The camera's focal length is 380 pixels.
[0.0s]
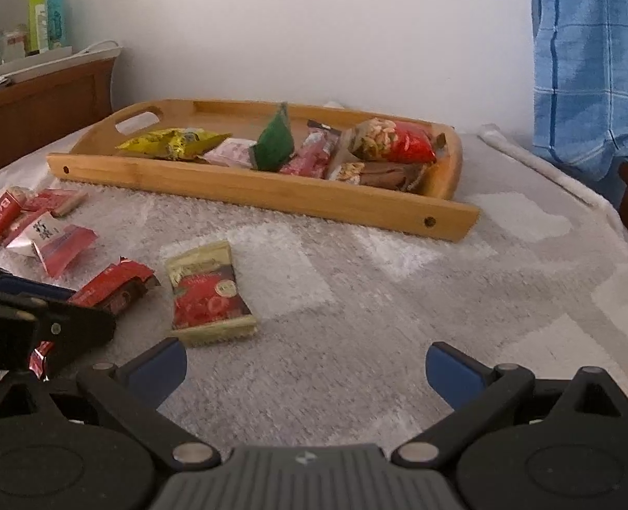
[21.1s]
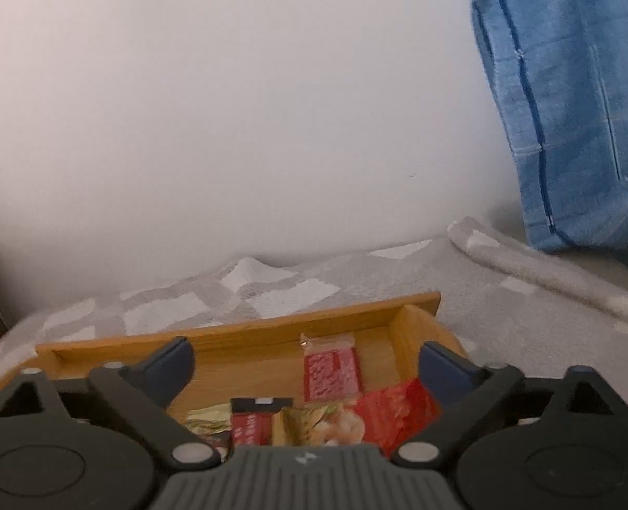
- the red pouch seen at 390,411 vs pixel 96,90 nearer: the red pouch seen at 390,411
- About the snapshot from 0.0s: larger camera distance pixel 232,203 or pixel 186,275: pixel 232,203
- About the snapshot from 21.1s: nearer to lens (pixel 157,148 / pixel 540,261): pixel 540,261
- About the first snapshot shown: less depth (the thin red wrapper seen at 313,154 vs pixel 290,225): pixel 290,225
